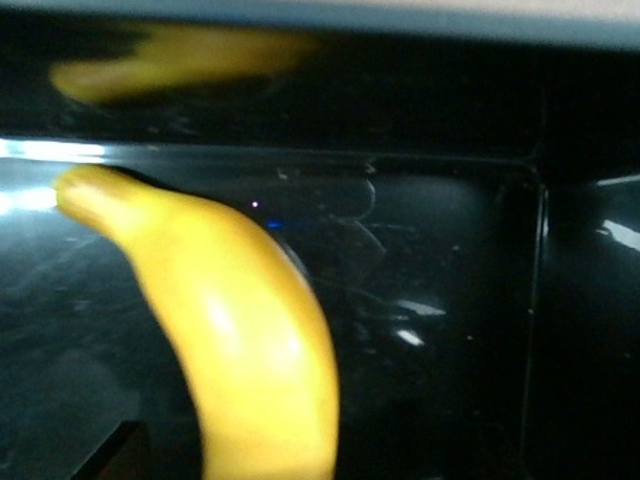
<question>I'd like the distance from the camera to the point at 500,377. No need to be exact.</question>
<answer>0.18 m</answer>
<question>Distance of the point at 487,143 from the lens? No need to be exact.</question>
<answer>0.16 m</answer>
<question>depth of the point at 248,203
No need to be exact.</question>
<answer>0.17 m</answer>
